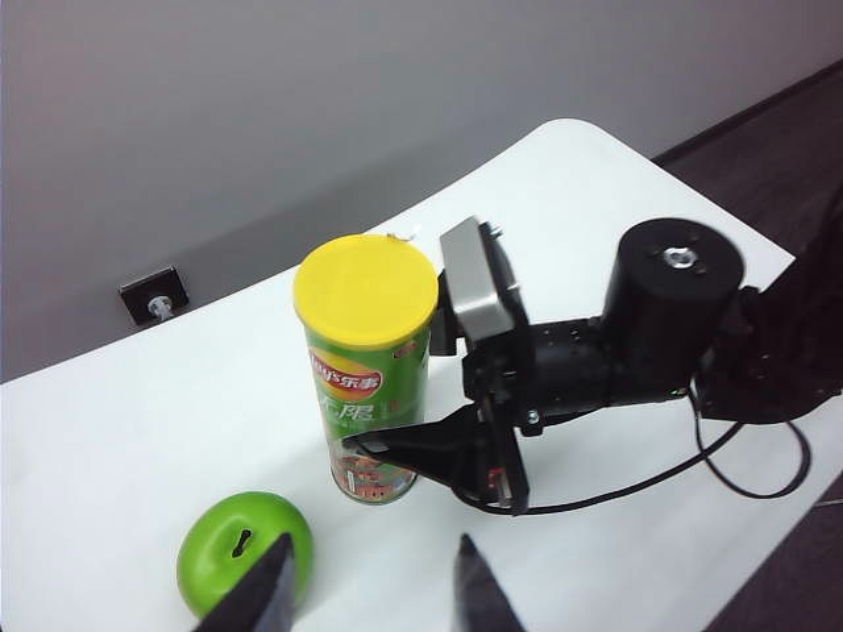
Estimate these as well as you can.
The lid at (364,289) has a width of 0.070 m.
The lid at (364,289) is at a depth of 0.296 m.
